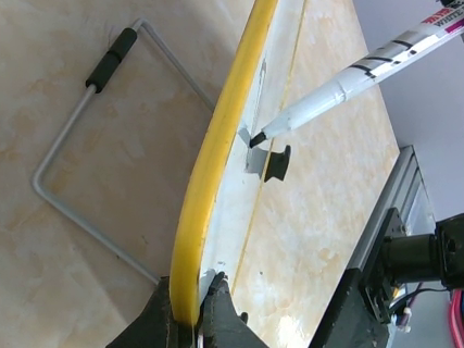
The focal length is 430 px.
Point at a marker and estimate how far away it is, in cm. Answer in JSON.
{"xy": [358, 70], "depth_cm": 14.3}
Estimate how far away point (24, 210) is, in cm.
21.2
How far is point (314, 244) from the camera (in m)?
0.444
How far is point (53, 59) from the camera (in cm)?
23.5
